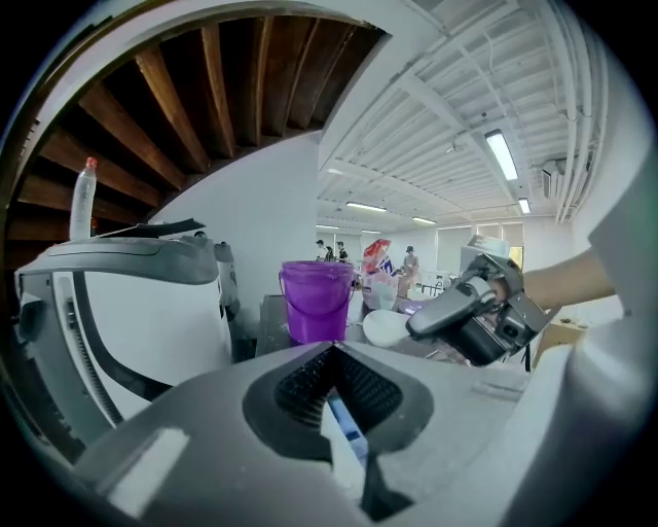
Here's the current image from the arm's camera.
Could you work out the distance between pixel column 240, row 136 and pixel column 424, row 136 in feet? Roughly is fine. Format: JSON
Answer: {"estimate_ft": 7}
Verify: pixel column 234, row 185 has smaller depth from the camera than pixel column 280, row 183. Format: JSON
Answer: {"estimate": true}
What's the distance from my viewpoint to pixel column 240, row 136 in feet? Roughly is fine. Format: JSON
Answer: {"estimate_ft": 3}
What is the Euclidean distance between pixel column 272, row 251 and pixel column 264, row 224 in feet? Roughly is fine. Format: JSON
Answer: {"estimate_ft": 1}
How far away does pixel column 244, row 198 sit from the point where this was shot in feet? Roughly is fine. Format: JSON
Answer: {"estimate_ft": 4}
